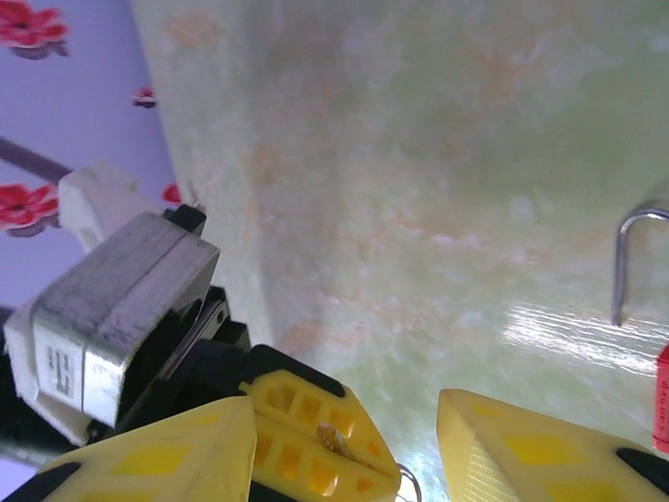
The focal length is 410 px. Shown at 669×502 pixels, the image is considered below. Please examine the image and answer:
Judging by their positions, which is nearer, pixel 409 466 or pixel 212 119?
pixel 409 466

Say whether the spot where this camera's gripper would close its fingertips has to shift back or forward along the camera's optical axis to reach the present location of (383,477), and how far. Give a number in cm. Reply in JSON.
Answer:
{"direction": "forward", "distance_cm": 4.6}

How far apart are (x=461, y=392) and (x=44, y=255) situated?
29.87 inches

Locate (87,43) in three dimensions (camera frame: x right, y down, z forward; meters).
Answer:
(-0.416, -0.346, 0.669)

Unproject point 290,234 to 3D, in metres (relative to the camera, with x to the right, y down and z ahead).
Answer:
(-0.049, -0.018, 0.422)

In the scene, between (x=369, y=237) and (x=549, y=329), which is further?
(x=369, y=237)

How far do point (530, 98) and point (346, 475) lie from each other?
7.34 inches

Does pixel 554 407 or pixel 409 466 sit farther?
pixel 409 466

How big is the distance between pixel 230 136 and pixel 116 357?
0.425 meters

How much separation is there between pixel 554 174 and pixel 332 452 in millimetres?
164

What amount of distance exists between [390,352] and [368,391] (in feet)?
0.215

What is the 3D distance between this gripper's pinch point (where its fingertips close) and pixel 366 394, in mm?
315

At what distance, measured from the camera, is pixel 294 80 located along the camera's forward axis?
345 millimetres

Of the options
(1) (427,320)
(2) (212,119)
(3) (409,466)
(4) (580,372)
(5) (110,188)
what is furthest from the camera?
(2) (212,119)

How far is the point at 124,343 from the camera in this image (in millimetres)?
83

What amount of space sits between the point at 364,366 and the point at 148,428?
319 millimetres

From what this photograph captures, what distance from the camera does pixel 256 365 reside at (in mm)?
151

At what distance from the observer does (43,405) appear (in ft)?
0.356

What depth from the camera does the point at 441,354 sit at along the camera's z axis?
295 mm

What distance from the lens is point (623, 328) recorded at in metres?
0.193

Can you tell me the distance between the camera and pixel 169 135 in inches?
25.18

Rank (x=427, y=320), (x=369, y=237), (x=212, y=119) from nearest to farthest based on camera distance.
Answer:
1. (x=427, y=320)
2. (x=369, y=237)
3. (x=212, y=119)

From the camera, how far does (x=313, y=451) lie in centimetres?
13.5

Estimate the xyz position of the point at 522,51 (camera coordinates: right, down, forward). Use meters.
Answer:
(0.089, -0.097, 0.195)

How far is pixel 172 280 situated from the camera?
97mm

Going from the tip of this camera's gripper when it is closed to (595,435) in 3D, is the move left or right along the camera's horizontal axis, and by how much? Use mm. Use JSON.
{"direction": "right", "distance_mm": 42}

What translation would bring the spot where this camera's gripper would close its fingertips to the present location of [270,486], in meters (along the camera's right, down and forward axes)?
(-0.022, 0.035, 0.031)
